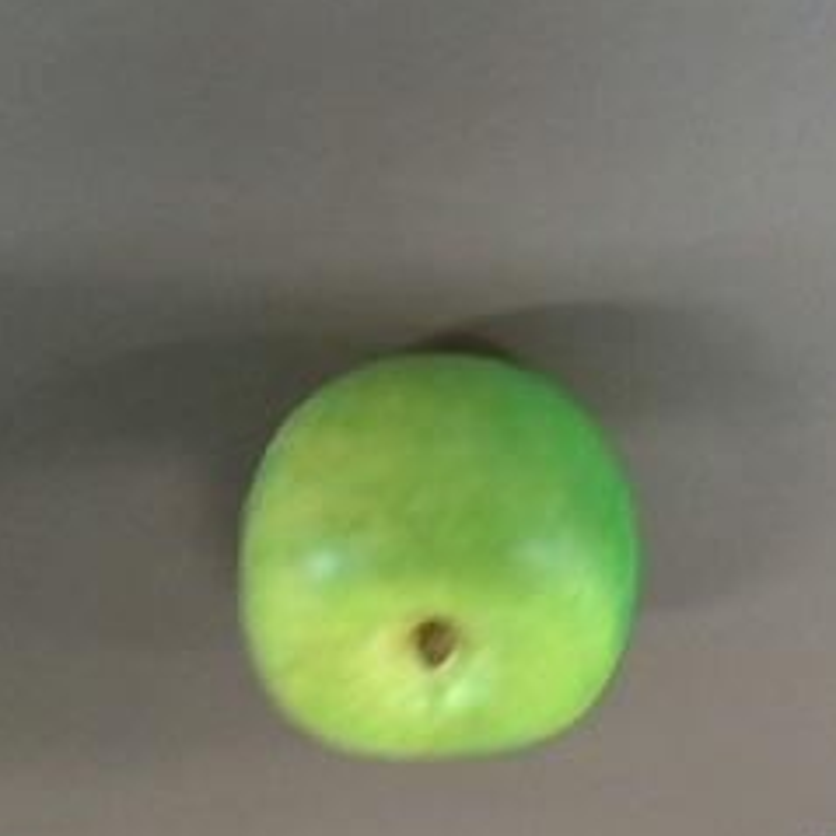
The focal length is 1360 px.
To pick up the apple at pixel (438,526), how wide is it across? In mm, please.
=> ~75 mm.
